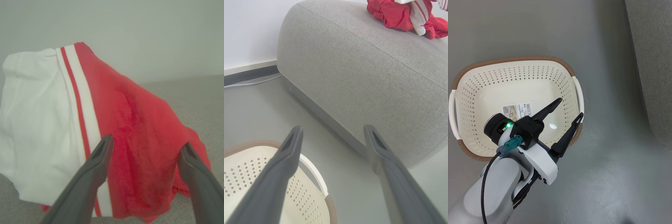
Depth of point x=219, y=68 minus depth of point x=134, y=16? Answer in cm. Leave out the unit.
18.5
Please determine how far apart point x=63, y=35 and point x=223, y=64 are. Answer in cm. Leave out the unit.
69.7
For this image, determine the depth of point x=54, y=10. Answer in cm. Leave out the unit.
42.8
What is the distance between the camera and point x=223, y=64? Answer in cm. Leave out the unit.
67.6
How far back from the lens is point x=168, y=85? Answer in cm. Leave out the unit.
38.6
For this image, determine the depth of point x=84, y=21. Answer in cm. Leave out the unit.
46.2
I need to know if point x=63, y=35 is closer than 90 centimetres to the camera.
yes
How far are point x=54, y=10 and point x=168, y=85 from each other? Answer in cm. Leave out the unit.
34.0
